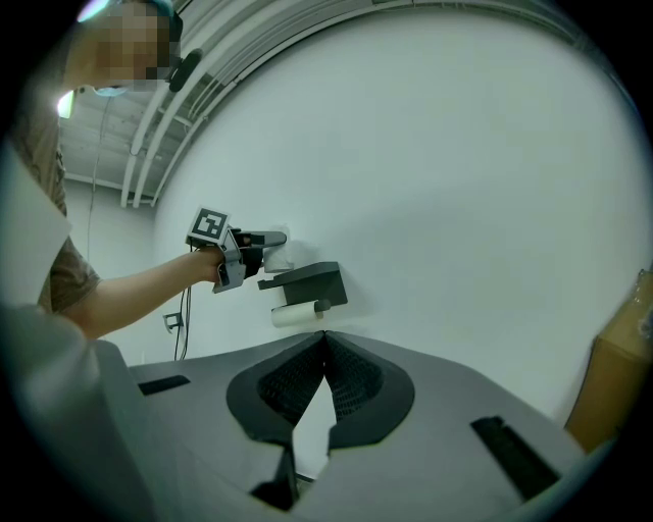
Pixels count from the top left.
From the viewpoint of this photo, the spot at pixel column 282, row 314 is 11.4 in away.
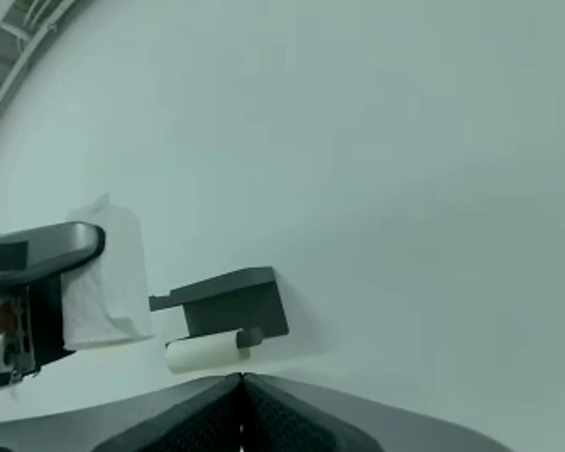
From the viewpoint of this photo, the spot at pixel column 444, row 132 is 12.6 in away.
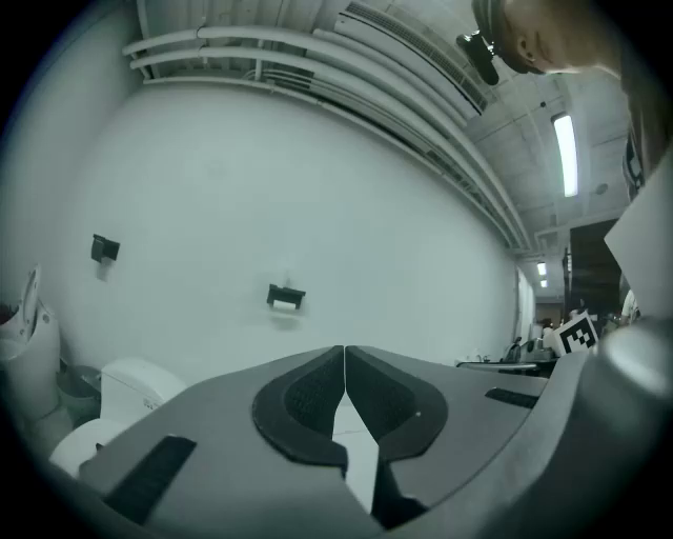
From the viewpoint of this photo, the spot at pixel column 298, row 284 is 32.7 in away.
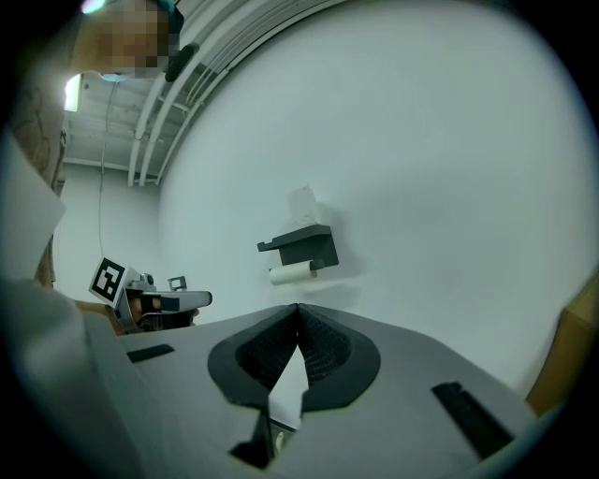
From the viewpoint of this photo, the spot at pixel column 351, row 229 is 12.6 in away.
